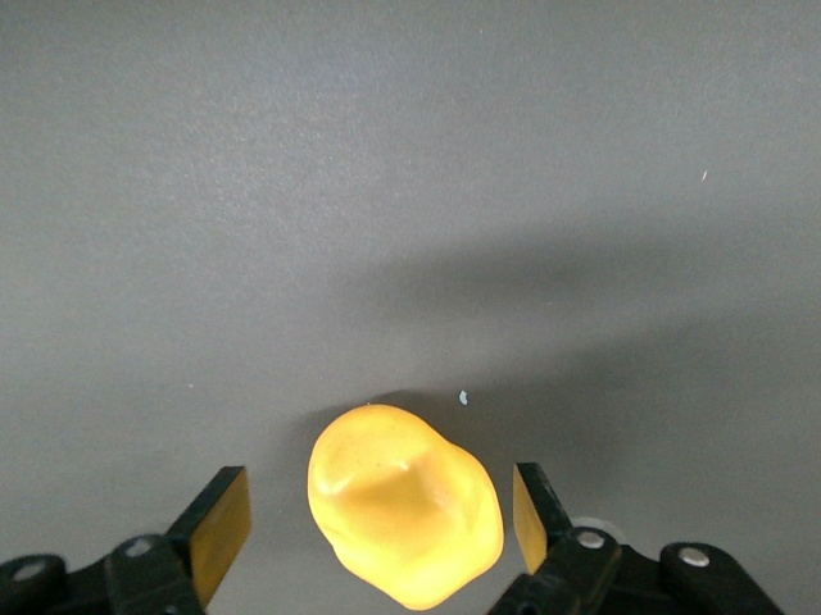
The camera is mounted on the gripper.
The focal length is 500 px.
Along the viewing direction, how far away is the potato? approximately 0.191 meters
need to line up on the potato, how much each way 0.007 meters right, then 0.020 meters down
